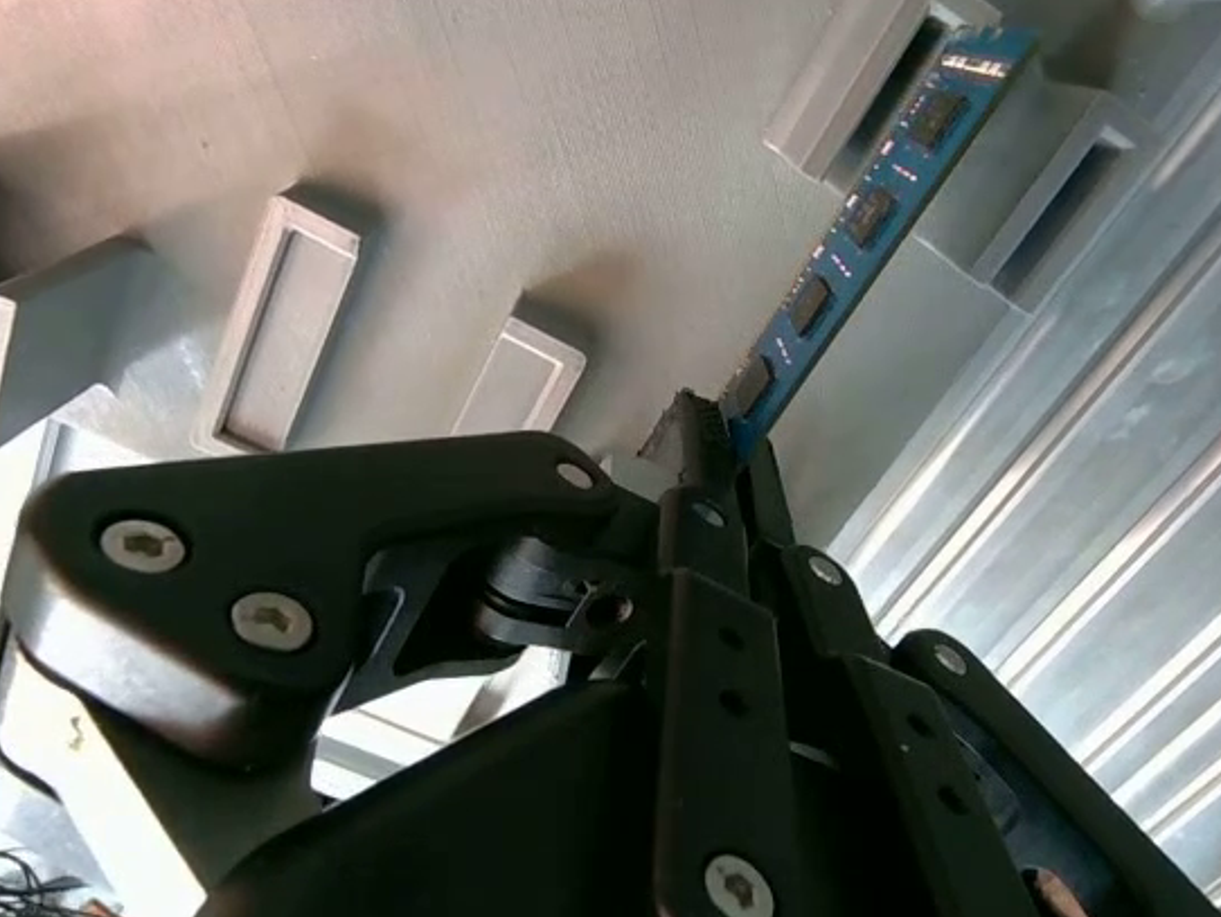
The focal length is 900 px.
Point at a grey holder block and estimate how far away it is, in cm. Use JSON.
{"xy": [52, 318], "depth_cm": 15.7}
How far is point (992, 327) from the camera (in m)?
0.19
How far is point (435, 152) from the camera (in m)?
0.17
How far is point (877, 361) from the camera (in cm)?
19.0
